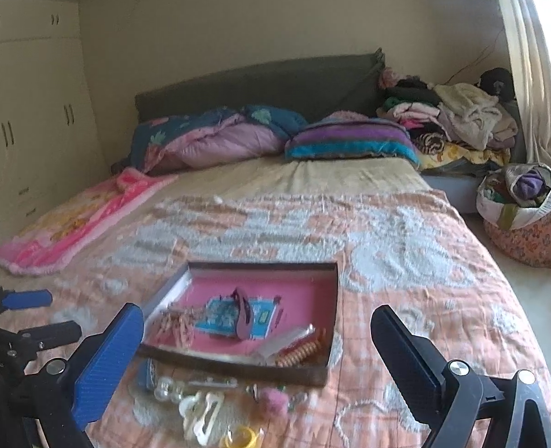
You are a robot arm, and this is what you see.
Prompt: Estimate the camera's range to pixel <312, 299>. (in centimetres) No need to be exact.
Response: 45

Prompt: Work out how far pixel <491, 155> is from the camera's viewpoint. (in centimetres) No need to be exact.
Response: 131

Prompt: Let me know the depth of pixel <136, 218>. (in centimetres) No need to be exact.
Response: 95

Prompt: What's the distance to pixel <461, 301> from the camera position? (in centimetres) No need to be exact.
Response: 37

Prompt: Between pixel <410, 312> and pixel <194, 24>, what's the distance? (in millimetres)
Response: 2676

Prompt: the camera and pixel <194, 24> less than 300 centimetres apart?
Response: yes

